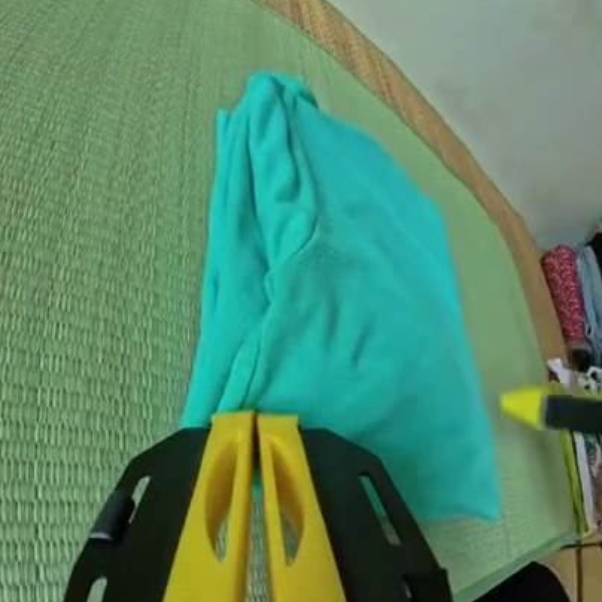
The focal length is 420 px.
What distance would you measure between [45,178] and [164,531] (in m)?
0.191

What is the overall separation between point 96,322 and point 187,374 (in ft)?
0.163

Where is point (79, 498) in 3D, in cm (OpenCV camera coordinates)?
(-8.4, 7.0, 13.1)

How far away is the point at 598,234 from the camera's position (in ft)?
4.237

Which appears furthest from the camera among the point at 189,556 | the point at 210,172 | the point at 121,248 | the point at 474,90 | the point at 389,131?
the point at 474,90

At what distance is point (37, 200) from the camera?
0.598ft

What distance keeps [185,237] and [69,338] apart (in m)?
0.096

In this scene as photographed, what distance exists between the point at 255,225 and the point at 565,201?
145.1 centimetres

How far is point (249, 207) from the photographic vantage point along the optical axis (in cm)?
25.7

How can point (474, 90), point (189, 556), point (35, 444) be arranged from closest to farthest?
point (189, 556) → point (35, 444) → point (474, 90)

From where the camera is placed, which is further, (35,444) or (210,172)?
(210,172)

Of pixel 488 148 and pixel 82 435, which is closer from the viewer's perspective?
pixel 82 435

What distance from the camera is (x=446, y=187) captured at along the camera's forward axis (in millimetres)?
743

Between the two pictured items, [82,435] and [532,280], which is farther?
[532,280]

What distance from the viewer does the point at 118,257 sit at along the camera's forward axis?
0.654 ft

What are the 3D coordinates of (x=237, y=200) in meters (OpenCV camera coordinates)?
(-0.036, -0.061, 0.251)

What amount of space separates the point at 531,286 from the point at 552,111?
1.600 ft

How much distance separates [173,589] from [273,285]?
0.176 metres

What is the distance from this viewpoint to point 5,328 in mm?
144

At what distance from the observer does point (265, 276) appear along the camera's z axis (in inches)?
9.11

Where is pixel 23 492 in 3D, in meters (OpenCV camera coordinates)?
(-0.100, 0.062, 0.118)

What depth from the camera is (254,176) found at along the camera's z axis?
27.5 centimetres

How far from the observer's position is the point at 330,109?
1.610ft
